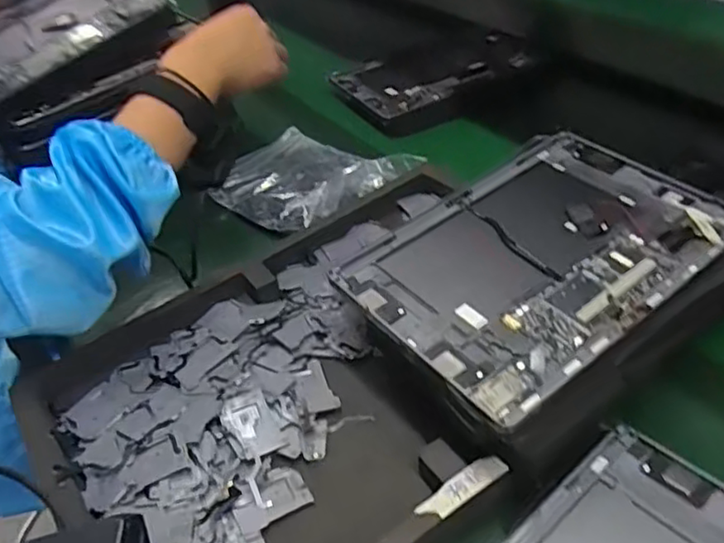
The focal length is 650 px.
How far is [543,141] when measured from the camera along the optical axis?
534 mm

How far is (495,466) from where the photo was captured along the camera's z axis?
15.58 inches

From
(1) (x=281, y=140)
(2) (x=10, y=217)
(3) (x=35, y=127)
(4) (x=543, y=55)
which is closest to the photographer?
(2) (x=10, y=217)

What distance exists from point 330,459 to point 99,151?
26.0 centimetres

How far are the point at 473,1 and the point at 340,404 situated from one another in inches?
44.99

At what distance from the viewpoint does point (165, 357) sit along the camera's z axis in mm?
511

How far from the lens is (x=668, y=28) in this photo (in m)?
1.233

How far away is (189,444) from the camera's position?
43.4 centimetres

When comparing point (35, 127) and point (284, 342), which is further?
point (35, 127)

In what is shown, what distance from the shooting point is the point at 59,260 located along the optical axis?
1.437 feet

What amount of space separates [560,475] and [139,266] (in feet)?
1.103

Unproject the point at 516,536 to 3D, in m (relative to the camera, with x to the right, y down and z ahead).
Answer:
(0.088, 0.151, 0.378)

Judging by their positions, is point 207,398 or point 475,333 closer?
point 475,333

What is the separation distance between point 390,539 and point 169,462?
0.506ft

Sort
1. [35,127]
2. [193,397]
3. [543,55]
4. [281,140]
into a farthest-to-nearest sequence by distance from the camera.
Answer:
[543,55]
[281,140]
[35,127]
[193,397]

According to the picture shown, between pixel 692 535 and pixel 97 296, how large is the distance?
406mm

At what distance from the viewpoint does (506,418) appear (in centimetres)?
36.2

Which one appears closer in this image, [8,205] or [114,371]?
[8,205]

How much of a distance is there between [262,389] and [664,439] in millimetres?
269

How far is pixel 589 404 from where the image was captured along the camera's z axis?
399 mm

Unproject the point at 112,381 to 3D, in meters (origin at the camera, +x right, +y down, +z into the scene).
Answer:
(-0.195, 0.085, 0.500)

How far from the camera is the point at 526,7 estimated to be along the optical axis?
1.300 m

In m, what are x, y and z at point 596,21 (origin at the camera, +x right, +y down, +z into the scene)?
(0.451, -0.482, 1.262)
